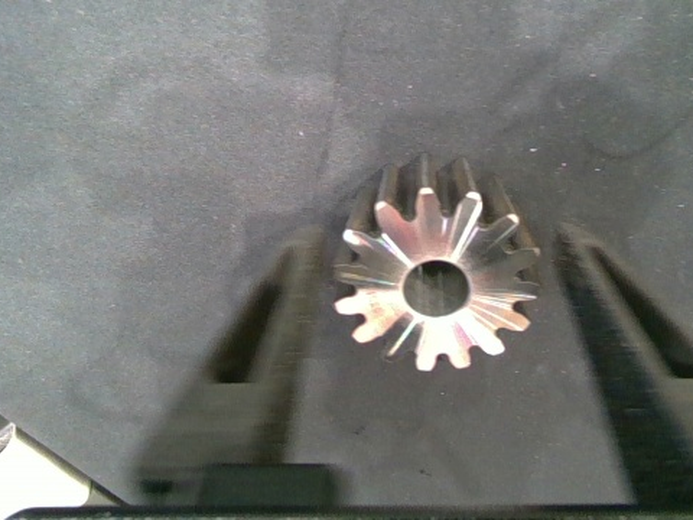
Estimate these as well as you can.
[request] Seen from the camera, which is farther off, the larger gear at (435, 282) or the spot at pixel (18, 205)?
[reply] The spot at pixel (18, 205) is farther.
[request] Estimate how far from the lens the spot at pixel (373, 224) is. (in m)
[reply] Depth: 0.106 m.
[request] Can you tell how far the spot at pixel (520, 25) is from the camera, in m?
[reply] About 0.106 m.
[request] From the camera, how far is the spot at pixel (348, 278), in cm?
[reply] 10.6 cm or so.
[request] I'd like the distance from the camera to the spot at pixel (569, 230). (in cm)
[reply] Roughly 11.5 cm from the viewpoint.
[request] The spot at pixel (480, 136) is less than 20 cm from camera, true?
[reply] yes
